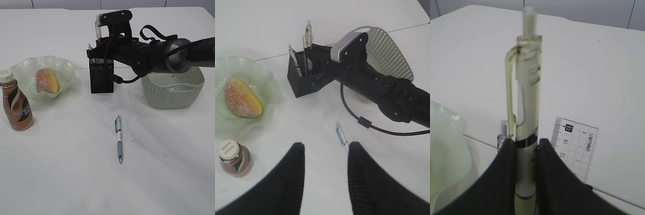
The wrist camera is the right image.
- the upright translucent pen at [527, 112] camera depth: 101 mm
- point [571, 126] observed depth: 154 mm
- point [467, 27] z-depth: 696 mm
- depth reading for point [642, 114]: 374 mm
